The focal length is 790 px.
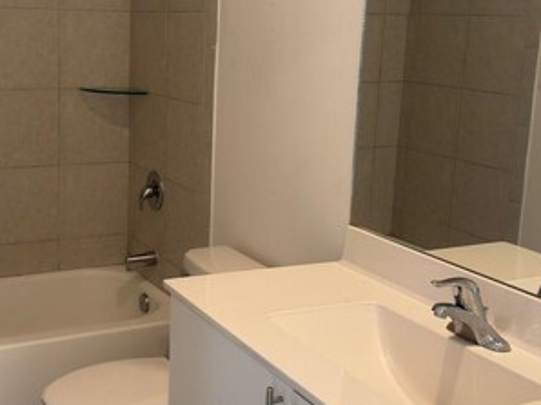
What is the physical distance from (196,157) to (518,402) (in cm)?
153

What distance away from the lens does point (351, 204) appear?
6.72ft

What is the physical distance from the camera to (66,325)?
332cm

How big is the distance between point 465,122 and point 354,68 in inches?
12.2

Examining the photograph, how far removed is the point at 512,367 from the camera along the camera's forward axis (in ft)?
4.95

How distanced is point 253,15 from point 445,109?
746 mm

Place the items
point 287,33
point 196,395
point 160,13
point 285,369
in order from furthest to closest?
point 160,13, point 287,33, point 196,395, point 285,369

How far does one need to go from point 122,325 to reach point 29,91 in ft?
3.34

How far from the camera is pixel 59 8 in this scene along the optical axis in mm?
3054

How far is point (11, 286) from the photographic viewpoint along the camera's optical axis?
3173mm

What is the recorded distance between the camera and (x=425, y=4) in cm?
186

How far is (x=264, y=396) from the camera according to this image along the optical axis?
1.50 metres

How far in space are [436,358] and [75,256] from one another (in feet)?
6.76

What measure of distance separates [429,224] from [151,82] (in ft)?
5.01

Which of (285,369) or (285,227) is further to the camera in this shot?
(285,227)

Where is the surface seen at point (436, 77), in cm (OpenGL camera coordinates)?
(37, 29, -186)

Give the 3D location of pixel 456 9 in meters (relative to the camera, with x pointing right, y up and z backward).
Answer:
(0.40, 0.42, -1.79)

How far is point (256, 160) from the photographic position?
2406 millimetres

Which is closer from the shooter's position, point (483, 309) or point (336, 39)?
point (483, 309)

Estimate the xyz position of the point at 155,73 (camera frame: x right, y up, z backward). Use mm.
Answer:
(-449, 504, -3020)

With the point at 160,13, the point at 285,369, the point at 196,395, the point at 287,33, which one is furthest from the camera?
the point at 160,13

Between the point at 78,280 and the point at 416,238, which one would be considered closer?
the point at 416,238

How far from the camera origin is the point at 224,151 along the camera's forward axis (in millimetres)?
2585
